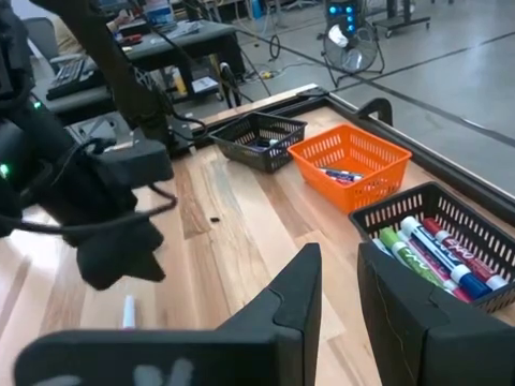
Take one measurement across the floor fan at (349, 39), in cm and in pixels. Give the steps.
True size ≈ 54.3 cm
Edge pixels: (323, 48), (375, 31)
Size in the image = √((375 - 323)² + (48 - 31)²) = 55 px
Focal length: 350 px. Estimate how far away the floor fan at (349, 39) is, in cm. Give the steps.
Depth = focal length · true size / size in the image = 350 · 54.3 / 55 = 345.5 cm
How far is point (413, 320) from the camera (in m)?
0.064
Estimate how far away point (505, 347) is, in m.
0.039
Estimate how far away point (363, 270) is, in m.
0.097
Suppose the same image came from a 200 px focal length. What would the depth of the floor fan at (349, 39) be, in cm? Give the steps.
Depth = focal length · true size / size in the image = 200 · 54.3 / 55 = 197.5 cm
